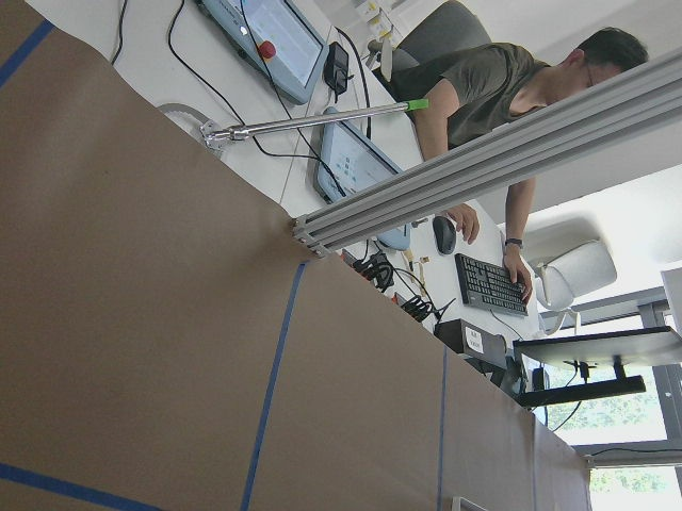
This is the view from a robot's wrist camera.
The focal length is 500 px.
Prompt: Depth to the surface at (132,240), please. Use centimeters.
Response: About 51 centimetres from the camera.

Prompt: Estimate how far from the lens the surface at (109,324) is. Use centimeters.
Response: 47 centimetres, roughly.

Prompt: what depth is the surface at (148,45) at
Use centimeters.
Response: The camera is 74 centimetres from the surface at (148,45).

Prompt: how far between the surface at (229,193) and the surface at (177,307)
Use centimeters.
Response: About 17 centimetres, straight-line.

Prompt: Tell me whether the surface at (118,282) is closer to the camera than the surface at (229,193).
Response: Yes

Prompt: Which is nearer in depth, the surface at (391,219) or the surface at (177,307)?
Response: The surface at (177,307), by the look of it.

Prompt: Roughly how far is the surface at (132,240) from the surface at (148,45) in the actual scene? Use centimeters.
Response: Just about 38 centimetres.

